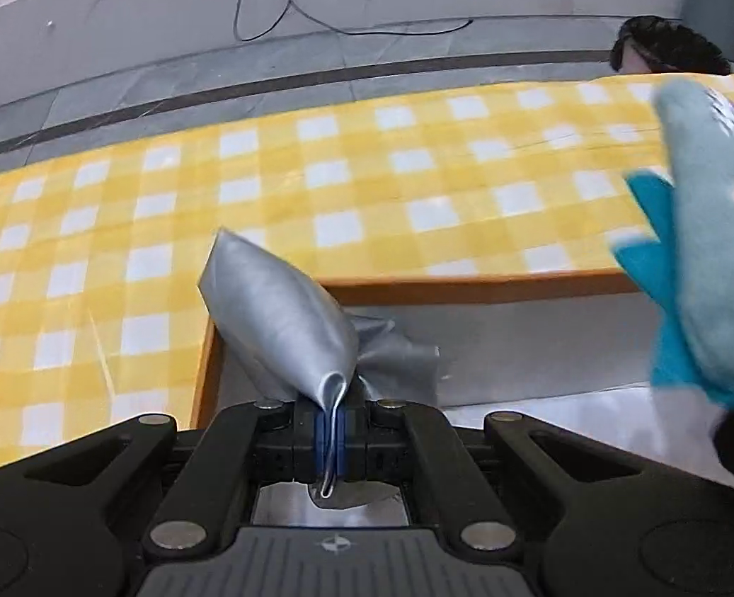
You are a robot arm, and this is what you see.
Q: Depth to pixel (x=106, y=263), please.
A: I'd say 318 millimeters.
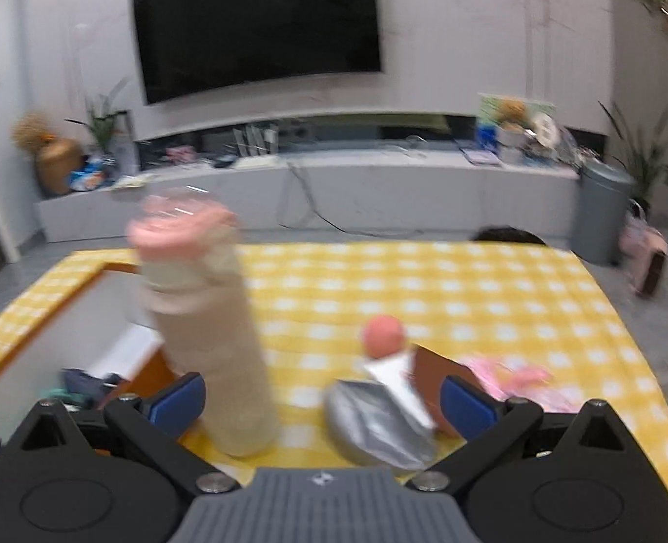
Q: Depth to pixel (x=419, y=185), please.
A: I'd say 1408 millimeters.
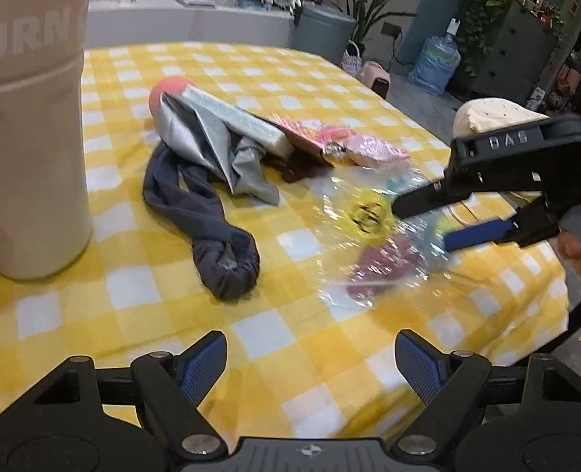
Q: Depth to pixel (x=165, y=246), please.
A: I'd say 221 millimeters.
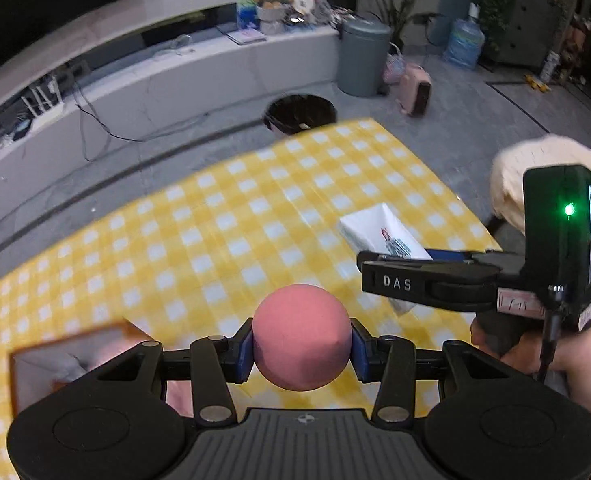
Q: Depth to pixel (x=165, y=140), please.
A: I'd say 1180 millimeters.
